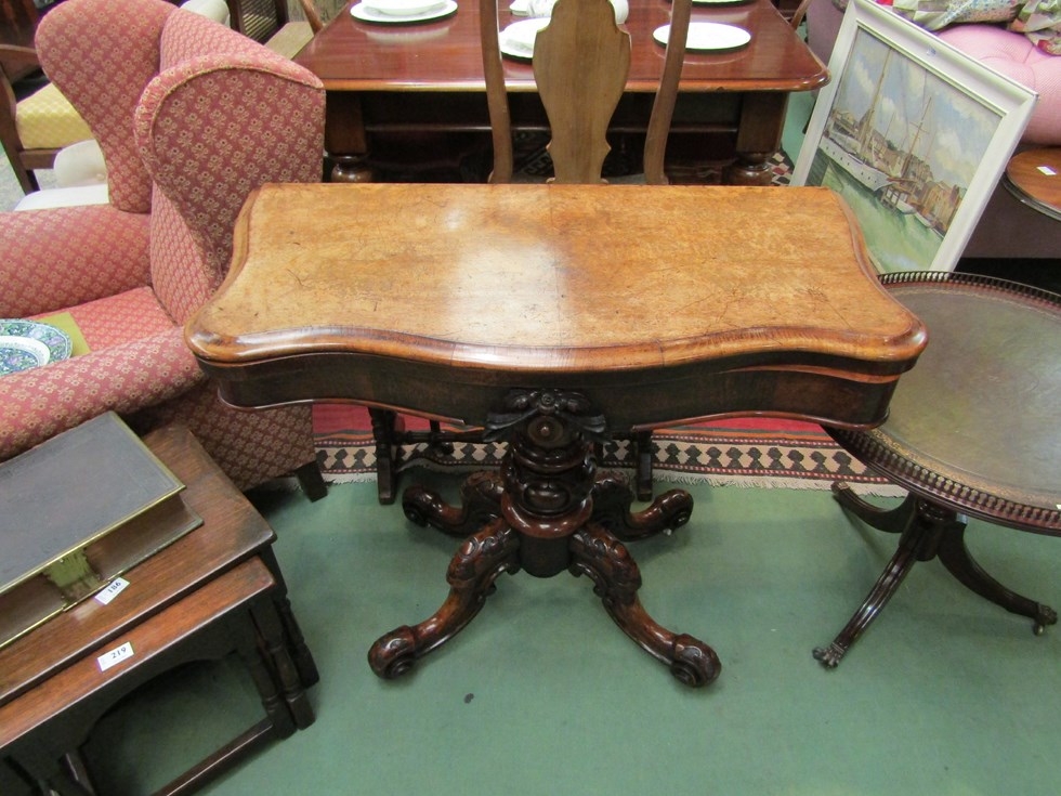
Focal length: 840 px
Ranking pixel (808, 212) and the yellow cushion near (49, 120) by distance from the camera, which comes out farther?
The yellow cushion near (49, 120)

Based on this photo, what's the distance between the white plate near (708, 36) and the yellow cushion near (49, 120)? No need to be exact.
About 1.9 m

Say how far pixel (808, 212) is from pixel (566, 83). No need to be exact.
About 0.5 m

